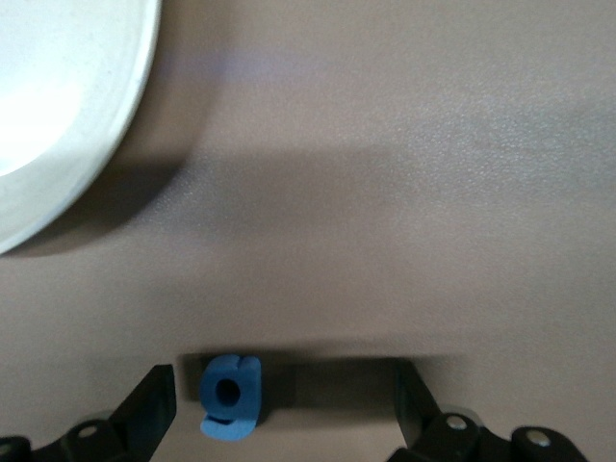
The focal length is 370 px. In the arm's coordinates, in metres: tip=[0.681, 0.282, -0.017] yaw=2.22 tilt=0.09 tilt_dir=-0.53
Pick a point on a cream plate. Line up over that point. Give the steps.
Cream plate: at (75, 58)
Where the gripper would land: (285, 367)
Gap right in the image ≈ -0.068 m
Gap up in the image ≈ 0.124 m
Image right, in the arm's axes = (cos(yaw), sin(yaw)) = (cos(2.22), sin(2.22)) = (-0.605, 0.797)
Image up, in the arm's axes = (-sin(yaw), cos(yaw)) = (-0.797, -0.605)
Move = gap right × image right + gap up × image up = -0.068 × (-0.605, 0.797) + 0.124 × (-0.797, -0.605) = (-0.058, -0.129) m
Target = tip + move = (0.681, 0.282) + (-0.058, -0.129) = (0.623, 0.153) m
Length of the move = √((-0.058)² + (-0.129)²) = 0.141 m
Lined up to begin with (within 0.02 m)? 0.141 ≥ 0.02, so no
